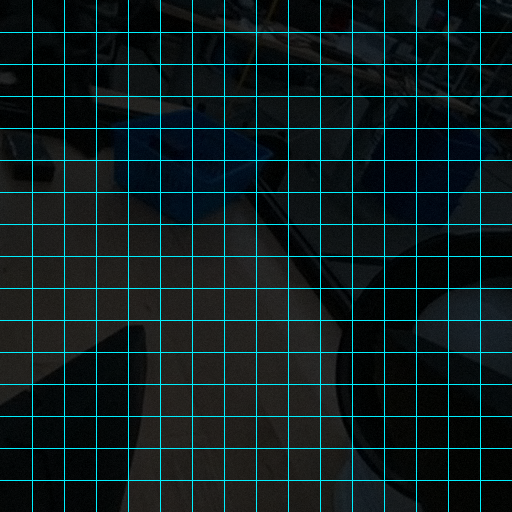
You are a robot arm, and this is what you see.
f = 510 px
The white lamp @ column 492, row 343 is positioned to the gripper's right.
